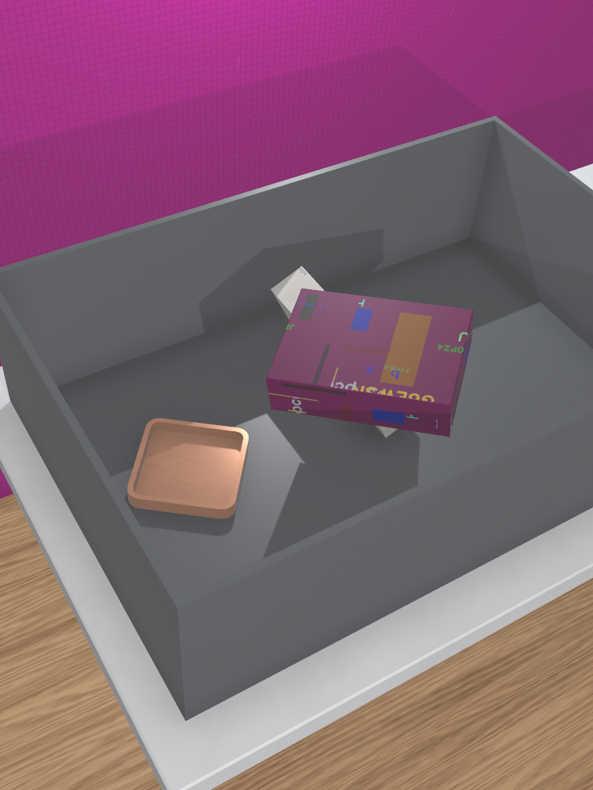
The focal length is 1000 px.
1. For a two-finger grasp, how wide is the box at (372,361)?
0.169 m.
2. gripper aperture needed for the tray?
0.104 m.
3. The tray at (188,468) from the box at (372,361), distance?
0.217 m.
